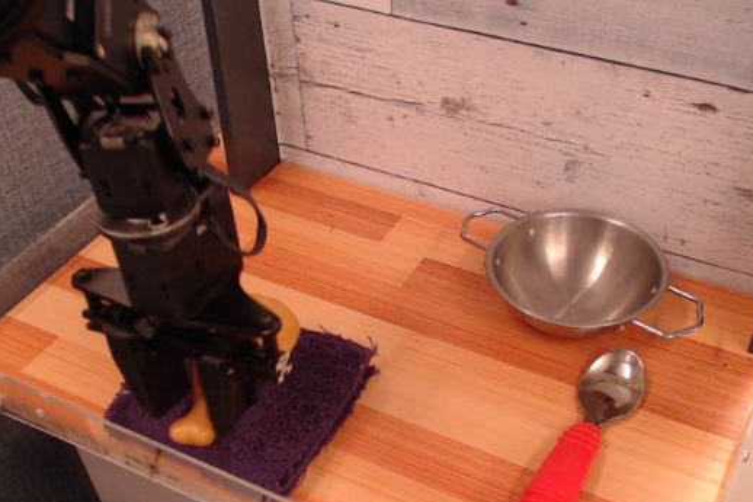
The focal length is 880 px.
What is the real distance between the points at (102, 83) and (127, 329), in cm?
13.2
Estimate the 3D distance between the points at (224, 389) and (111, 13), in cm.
15.8
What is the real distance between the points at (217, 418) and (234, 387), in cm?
2.2
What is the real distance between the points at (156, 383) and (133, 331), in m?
0.031
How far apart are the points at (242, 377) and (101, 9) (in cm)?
16.3
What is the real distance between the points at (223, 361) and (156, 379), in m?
0.058
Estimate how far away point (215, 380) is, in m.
0.372
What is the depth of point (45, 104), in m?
0.309
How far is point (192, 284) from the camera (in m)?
0.361
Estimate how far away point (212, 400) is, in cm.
38.3
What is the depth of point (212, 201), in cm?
36.0
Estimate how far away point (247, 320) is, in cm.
35.9
